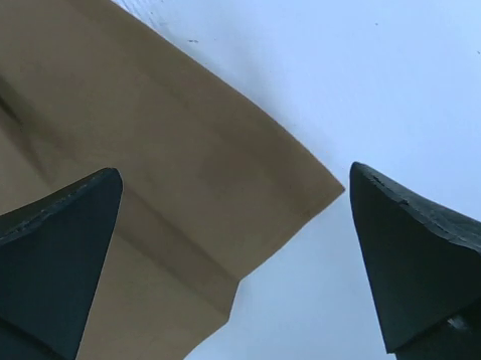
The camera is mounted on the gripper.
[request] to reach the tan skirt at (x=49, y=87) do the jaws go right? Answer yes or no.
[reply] no
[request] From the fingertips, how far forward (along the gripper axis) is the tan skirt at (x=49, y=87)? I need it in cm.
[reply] 7.9 cm
